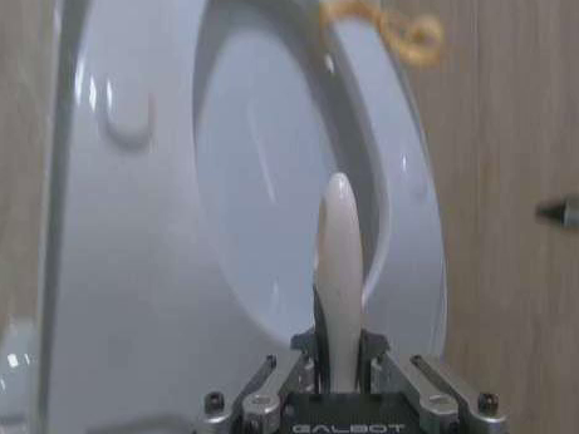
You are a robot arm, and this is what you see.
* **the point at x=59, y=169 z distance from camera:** 26.6 centimeters.
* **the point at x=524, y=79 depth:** 67.7 centimeters.
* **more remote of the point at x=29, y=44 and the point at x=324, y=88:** The point at x=29, y=44.
